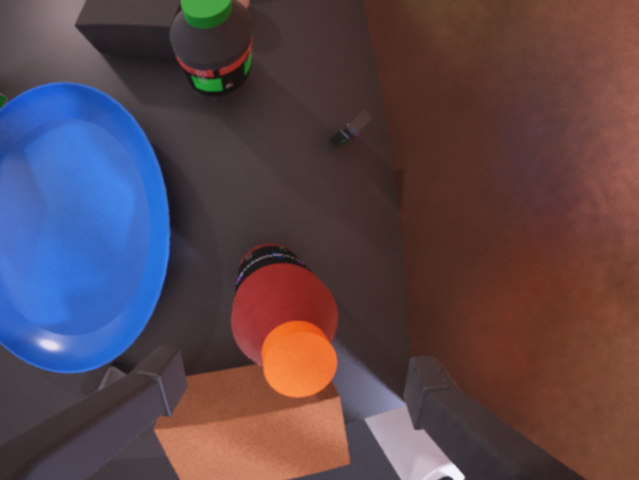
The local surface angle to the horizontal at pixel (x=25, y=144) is 0 deg.
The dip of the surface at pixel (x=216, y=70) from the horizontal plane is 90 deg.
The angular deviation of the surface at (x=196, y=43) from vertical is 34 deg.
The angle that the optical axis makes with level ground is 76 deg.
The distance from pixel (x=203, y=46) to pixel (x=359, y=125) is 129 mm.
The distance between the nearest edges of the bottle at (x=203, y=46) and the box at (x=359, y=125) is 92 mm.
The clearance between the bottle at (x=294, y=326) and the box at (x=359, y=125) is 102 mm.
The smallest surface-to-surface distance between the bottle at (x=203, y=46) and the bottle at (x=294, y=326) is 135 mm.
